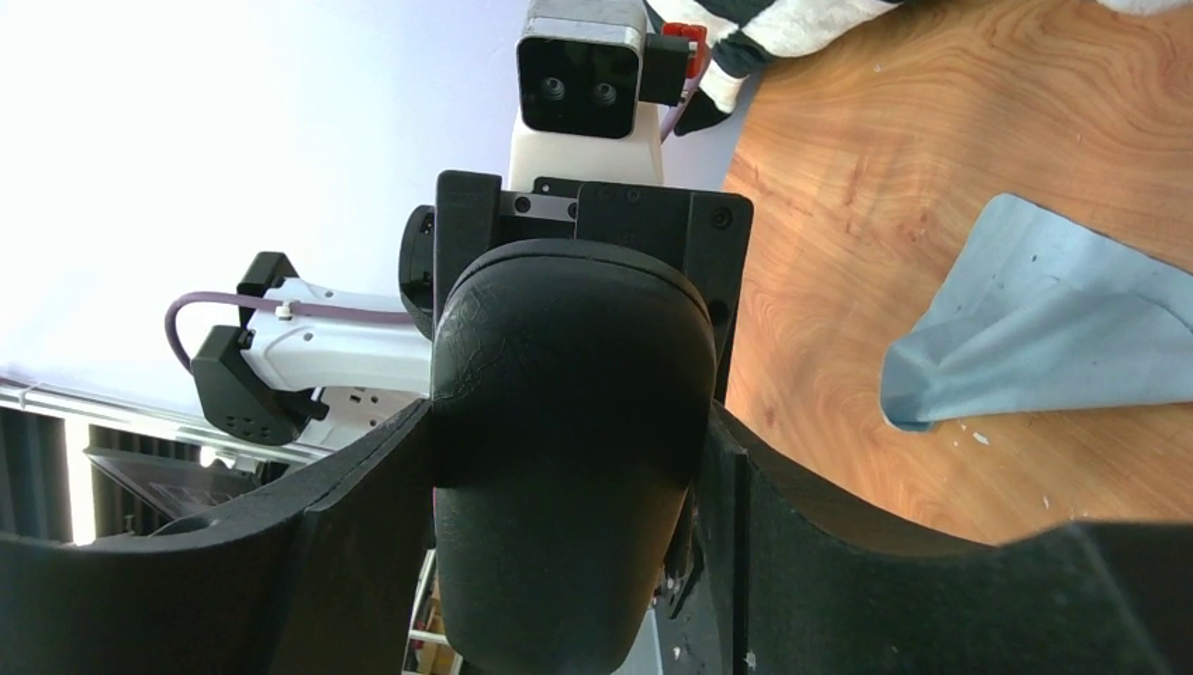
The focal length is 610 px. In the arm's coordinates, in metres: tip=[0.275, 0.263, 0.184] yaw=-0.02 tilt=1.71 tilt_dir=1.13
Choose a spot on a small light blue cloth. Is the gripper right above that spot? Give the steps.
Small light blue cloth: at (1050, 331)
Spot straight below the gripper: (1143, 576)
Offset right in the image ≈ 0.046 m (as if seen from straight overhead; perspective puts the point's pixel left of the landing spot)
Offset up in the image ≈ 0.068 m
Image right, in the arm's axes = (cos(yaw), sin(yaw)) = (cos(-0.02), sin(-0.02)) = (1.000, -0.020)
Image up, in the arm's axes = (-sin(yaw), cos(yaw)) = (0.020, 1.000)
Move = offset right × image right + offset up × image up = 0.046 × (1.000, -0.020) + 0.068 × (0.020, 1.000) = (0.047, 0.067) m
Target = tip + move = (0.275, 0.263) + (0.047, 0.067) = (0.322, 0.330) m
Length of the move = √(0.047² + 0.067²) = 0.082 m
Lined up (within 0.02 m)? 0.082 ≥ 0.02, so no
